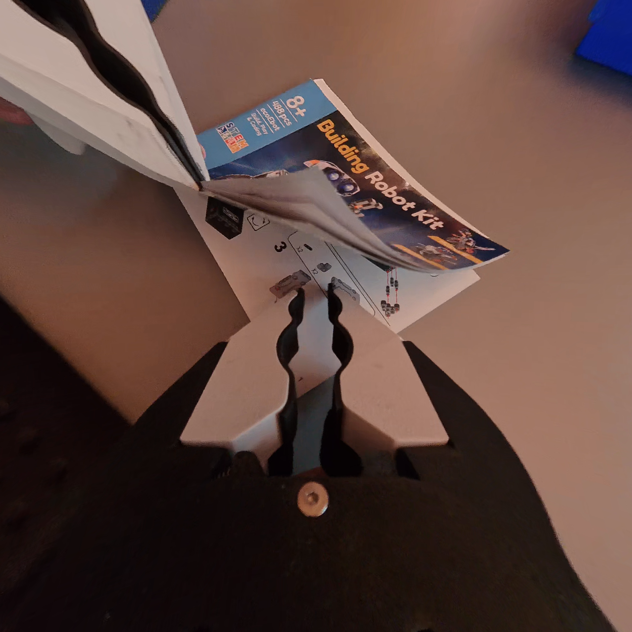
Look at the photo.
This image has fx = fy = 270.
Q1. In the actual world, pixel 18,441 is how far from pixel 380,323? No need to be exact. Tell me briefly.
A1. Straight-line distance, pixel 18,441 to pixel 380,323: 18 centimetres.

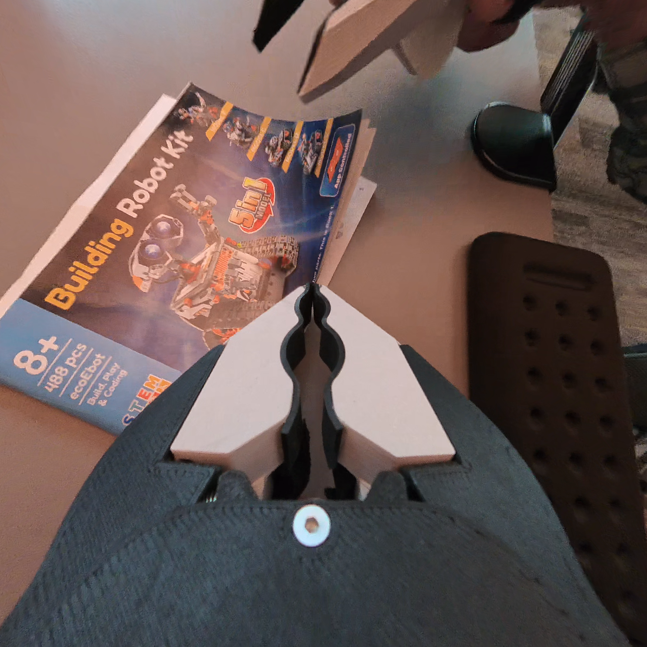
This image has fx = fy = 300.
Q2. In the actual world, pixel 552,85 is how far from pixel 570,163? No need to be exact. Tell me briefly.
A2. Straight-line distance, pixel 552,85 to pixel 570,163: 147 centimetres.

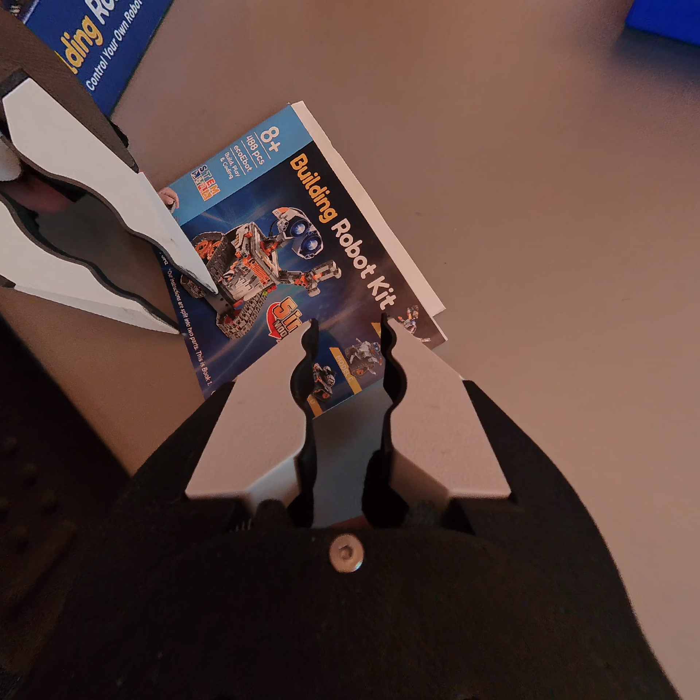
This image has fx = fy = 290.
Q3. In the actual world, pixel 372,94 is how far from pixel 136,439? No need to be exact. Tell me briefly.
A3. Straight-line distance, pixel 372,94 to pixel 136,439: 26 centimetres.

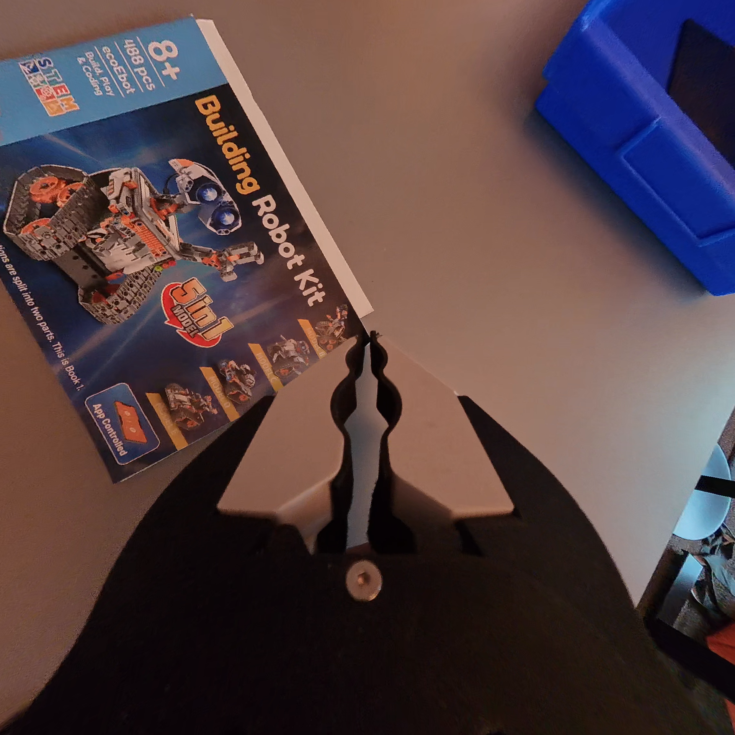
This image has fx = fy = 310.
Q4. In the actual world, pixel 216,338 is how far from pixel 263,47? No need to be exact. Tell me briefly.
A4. Straight-line distance, pixel 216,338 to pixel 263,47: 16 centimetres.

